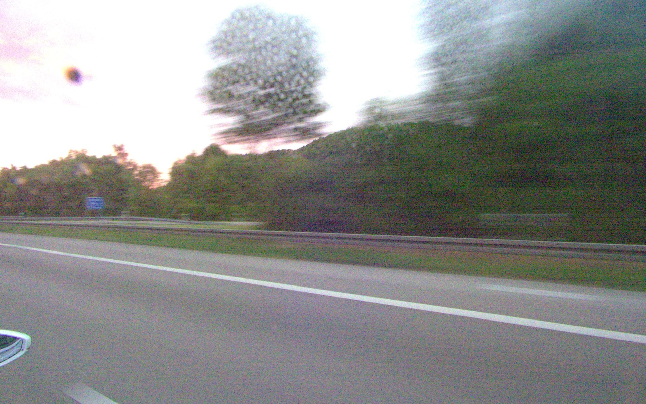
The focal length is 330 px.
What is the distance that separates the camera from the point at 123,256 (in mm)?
10816

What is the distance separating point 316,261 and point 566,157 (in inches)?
373

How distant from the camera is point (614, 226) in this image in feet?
31.1

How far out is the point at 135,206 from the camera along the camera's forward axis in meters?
51.0

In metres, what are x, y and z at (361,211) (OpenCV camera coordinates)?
(1.59, 0.16, 13.66)

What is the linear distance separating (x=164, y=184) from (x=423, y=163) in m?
50.6

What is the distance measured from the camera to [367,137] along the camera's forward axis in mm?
13727

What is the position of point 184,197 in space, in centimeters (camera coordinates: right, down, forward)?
(-2095, -154, 4987)

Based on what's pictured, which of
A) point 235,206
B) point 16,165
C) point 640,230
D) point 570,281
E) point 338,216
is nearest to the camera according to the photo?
point 570,281

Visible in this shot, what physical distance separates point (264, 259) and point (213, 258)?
1.68 meters

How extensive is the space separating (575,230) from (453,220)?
350cm

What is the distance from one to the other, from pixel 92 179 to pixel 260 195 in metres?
50.1

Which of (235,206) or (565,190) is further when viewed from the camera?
(235,206)

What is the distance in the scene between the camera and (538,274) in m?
7.39

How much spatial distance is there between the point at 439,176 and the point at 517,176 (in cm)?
250

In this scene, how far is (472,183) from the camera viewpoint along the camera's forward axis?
38.3ft

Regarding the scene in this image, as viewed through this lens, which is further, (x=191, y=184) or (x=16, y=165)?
(x=16, y=165)

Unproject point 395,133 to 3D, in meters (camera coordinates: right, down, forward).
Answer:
(2.83, -2.82, 12.93)

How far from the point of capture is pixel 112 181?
55850mm

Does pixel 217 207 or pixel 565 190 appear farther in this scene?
pixel 217 207

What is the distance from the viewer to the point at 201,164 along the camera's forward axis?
53.9 metres

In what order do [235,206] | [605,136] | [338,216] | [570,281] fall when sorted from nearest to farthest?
[570,281] → [605,136] → [338,216] → [235,206]

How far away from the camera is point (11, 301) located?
5501 mm
